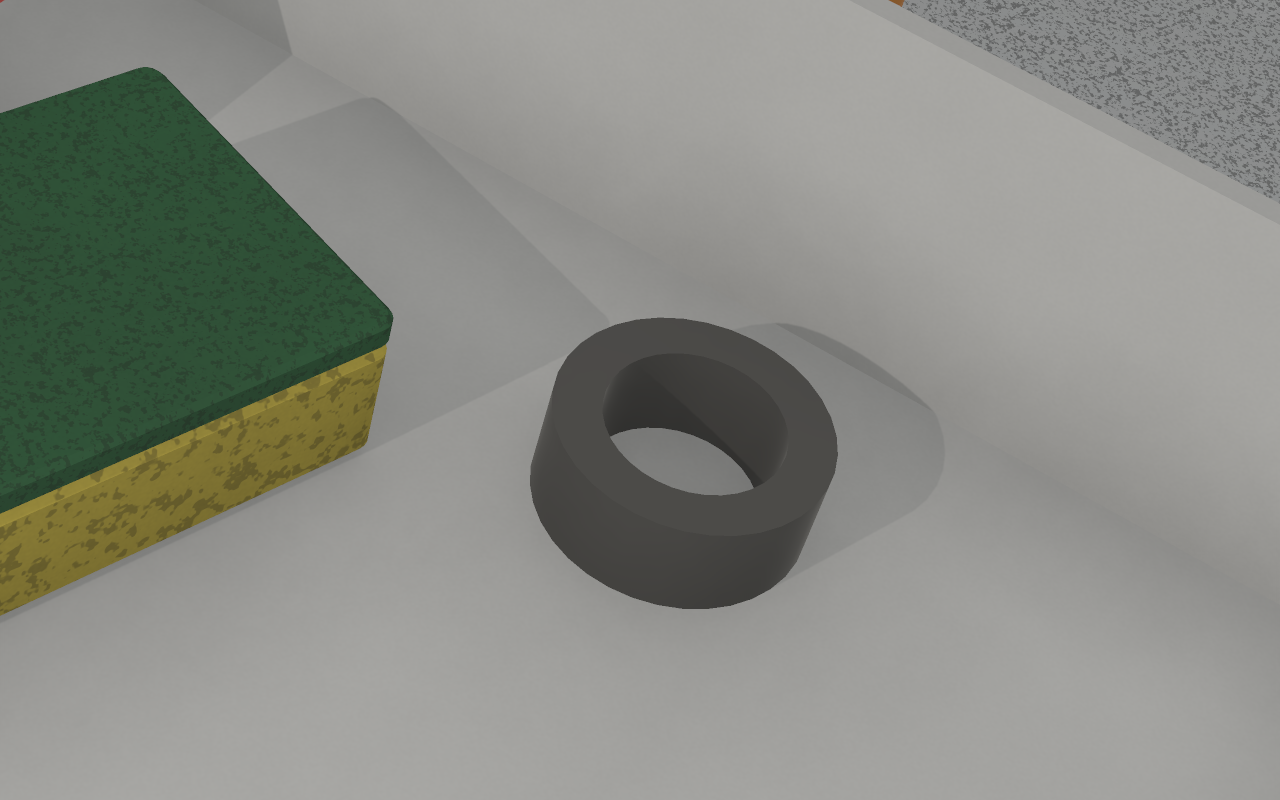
the roll of tape aperture needed - 4.7 cm.
distance camera to the roll of tape - 38.1 cm.
